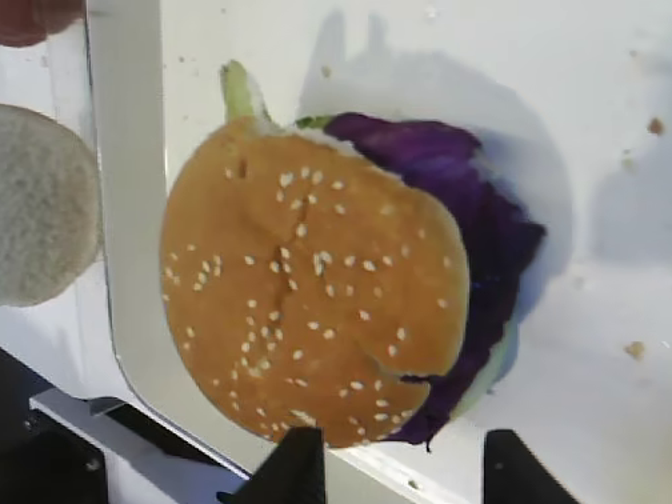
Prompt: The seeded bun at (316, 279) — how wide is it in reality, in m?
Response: Approximately 0.088 m.

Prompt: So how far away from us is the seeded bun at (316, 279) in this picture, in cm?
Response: Approximately 15.7 cm.

